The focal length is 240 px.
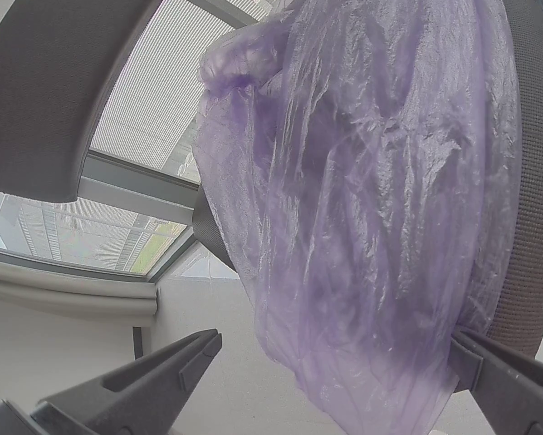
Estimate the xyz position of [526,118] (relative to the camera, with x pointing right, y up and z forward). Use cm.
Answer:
(10.8, 4.5, 5.9)

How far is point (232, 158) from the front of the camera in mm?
167

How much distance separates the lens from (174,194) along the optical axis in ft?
3.38

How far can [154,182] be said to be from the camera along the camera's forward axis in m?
0.98

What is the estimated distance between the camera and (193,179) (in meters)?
1.07

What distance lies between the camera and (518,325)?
0.186 feet

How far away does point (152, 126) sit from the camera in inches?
31.36

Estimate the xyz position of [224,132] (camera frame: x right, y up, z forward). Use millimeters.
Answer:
(-39, 67, 184)

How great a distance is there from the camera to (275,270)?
0.12 metres

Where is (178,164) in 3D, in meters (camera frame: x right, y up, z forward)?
(-0.400, 0.221, 0.979)

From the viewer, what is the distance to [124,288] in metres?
1.79

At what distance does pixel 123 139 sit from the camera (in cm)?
81.6
